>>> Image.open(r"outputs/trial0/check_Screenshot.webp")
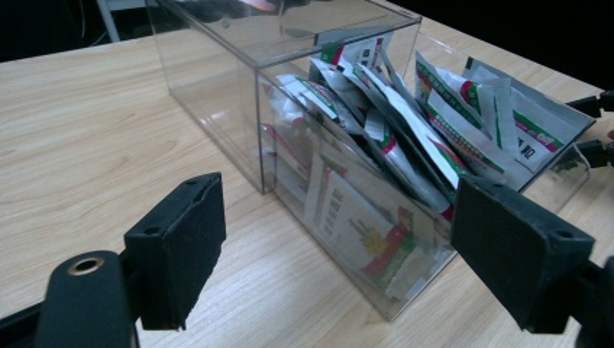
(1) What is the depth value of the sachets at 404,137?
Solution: 16 cm
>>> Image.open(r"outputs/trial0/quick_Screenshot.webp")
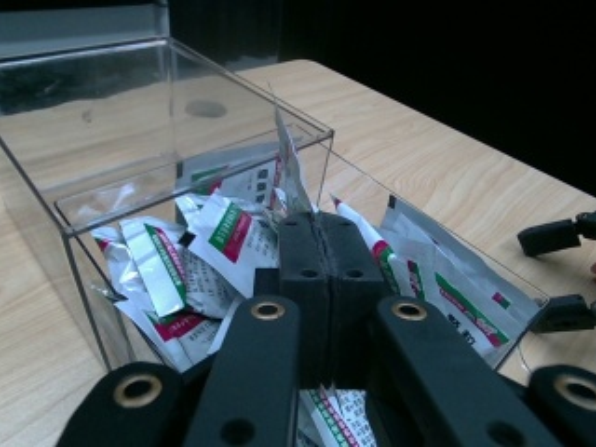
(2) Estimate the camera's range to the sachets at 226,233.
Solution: 17 cm
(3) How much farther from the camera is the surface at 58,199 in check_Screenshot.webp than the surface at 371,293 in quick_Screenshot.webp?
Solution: 15 cm
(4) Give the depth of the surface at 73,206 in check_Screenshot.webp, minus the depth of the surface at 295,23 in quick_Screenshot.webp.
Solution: -116 cm
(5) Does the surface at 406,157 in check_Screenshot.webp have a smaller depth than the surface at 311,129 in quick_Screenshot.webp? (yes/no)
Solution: yes
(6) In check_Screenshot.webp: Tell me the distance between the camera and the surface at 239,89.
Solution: 20 cm
